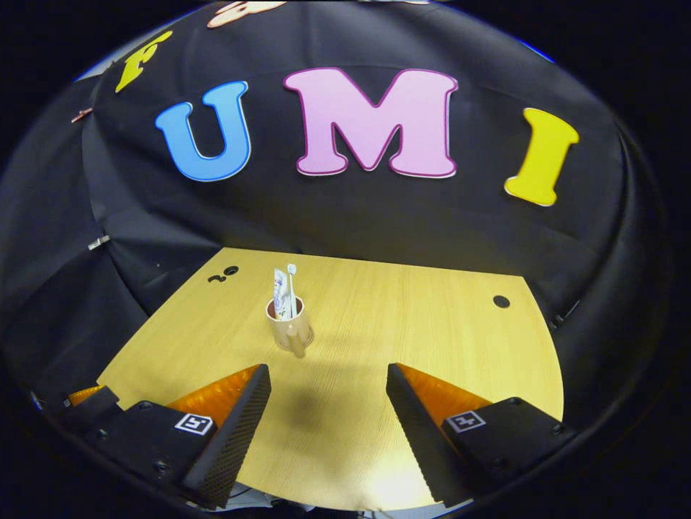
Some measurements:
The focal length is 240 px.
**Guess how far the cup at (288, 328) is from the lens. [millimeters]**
Approximately 419 mm.

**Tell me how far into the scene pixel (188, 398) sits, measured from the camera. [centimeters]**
About 7.8 cm.

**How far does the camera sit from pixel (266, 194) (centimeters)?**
Somewhere near 57.2 cm.

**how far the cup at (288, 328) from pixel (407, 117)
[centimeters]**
approx 54.0 cm

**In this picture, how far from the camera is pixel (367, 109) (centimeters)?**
Looks like 38.0 cm.

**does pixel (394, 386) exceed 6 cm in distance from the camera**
yep

